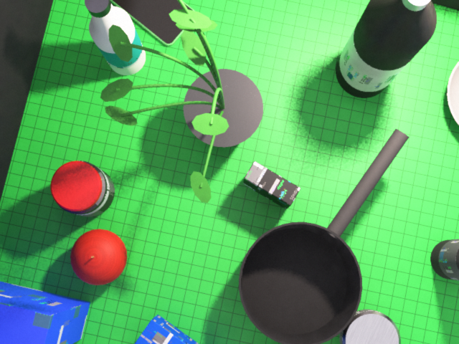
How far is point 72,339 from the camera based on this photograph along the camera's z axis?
916 mm

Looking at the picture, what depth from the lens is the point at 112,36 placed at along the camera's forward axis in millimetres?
692

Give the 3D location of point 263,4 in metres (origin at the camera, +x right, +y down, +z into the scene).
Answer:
(0.055, -0.268, 1.044)

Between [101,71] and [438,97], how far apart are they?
53.3cm

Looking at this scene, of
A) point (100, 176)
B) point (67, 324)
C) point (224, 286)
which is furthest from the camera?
point (224, 286)

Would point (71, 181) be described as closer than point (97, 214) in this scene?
Yes

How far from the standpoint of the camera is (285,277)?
986mm

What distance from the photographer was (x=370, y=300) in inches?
38.77

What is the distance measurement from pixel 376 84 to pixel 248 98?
0.189m

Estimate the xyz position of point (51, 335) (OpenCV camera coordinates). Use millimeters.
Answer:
(-218, 200, 795)

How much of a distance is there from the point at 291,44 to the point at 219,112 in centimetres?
20.0

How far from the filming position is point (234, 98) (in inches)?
36.25

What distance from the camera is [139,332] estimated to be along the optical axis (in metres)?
0.981

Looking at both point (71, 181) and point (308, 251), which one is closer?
point (71, 181)

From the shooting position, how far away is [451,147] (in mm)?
1013

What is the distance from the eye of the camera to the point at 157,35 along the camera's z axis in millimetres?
1030

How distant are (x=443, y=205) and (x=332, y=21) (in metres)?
0.338

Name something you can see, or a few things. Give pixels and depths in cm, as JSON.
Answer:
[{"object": "box", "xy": [271, 185], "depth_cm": 92.4}, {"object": "bottle", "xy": [100, 35], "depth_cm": 87.2}]
